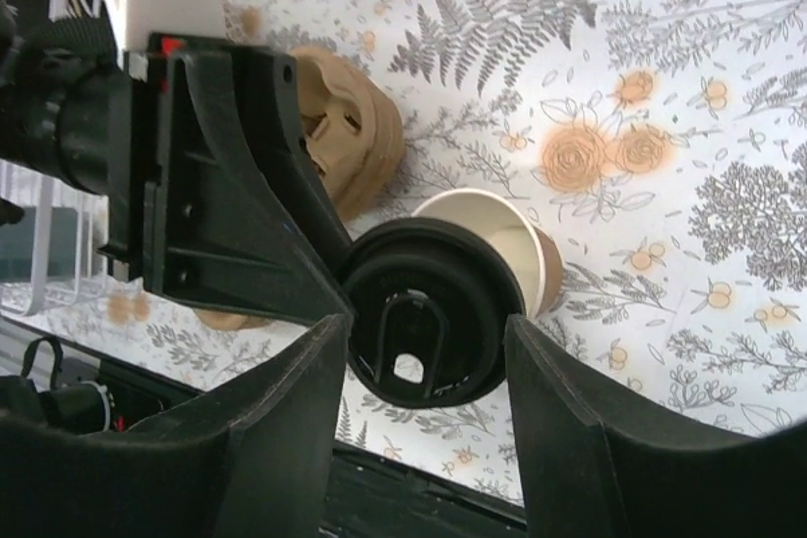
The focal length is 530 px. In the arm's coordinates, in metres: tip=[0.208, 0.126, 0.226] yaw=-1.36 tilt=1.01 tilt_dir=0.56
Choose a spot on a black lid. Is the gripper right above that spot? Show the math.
Black lid: pixel (433, 294)
Going straight down, the gripper lands at: (589, 306)
Gap right in the picture: about -0.026 m
Gap up in the picture: about 0.009 m
Picture right, in the arm's axes = (cos(yaw), sin(yaw)) = (cos(-1.36), sin(-1.36)) = (0.209, -0.978)
Picture up, in the arm's axes = (-sin(yaw), cos(yaw)) = (0.978, 0.209)
Move = gap right * picture right + gap up * picture up = -0.026 * (0.209, -0.978) + 0.009 * (0.978, 0.209) = (0.003, 0.027) m
New position = tip + move = (0.208, 0.126) + (0.003, 0.027) = (0.211, 0.153) m
Distance to move = sqrt(0.003^2 + 0.027^2) = 0.027 m
Lined up (within 0.02 m)? 0.027 >= 0.02, so no
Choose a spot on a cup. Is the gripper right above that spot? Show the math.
Cup: pixel (484, 213)
Going straight down, the gripper lands at: (589, 306)
Gap right in the picture: about -0.039 m
Gap up in the picture: about 0.052 m
Picture right, in the arm's axes = (cos(yaw), sin(yaw)) = (cos(-1.36), sin(-1.36)) = (0.209, -0.978)
Picture up, in the arm's axes = (-sin(yaw), cos(yaw)) = (0.978, 0.209)
Move = gap right * picture right + gap up * picture up = -0.039 * (0.209, -0.978) + 0.052 * (0.978, 0.209) = (0.043, 0.049) m
New position = tip + move = (0.208, 0.126) + (0.043, 0.049) = (0.251, 0.175) m
Distance to move = sqrt(0.043^2 + 0.049^2) = 0.065 m
Lined up (within 0.02 m)? 0.065 >= 0.02, so no
